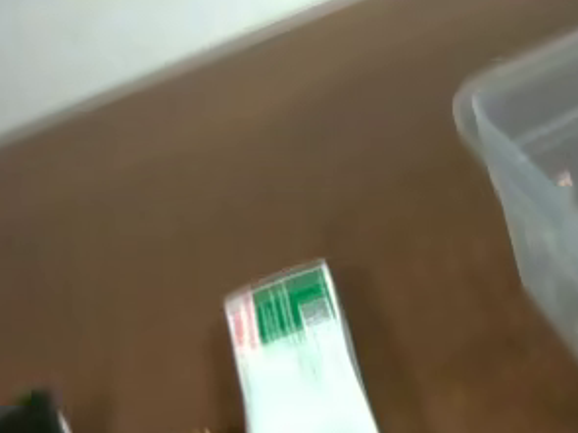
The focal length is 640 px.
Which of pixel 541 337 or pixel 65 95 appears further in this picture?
pixel 65 95

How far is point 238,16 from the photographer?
0.59 metres

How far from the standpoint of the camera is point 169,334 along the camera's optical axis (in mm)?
339

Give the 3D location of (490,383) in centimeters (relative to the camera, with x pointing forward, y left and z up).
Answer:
(25.0, -8.2, -6.7)

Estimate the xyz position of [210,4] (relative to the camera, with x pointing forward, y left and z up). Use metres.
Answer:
(0.576, 0.068, 0.189)

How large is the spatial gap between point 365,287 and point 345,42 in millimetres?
269

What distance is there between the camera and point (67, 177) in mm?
505

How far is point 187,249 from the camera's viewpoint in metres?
0.39

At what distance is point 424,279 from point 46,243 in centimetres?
26.6

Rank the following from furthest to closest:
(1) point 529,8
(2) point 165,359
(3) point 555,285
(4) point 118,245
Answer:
(1) point 529,8 > (4) point 118,245 > (2) point 165,359 > (3) point 555,285

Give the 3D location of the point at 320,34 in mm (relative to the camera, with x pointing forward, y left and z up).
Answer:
(541, -28, 156)

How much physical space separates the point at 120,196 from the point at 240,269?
5.55 inches

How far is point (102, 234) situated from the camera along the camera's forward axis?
1.413ft

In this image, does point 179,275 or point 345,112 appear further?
point 345,112

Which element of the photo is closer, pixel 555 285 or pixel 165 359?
pixel 555 285

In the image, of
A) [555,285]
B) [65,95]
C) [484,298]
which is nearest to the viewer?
[555,285]

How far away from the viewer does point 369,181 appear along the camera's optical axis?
0.37 m

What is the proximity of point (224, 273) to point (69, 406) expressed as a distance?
0.10 m

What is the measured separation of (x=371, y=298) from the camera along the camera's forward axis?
12.06 inches

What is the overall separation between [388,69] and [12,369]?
12.00 inches

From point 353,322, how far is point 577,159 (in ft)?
0.41

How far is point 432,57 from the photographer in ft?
1.48

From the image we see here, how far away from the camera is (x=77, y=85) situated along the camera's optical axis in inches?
23.65
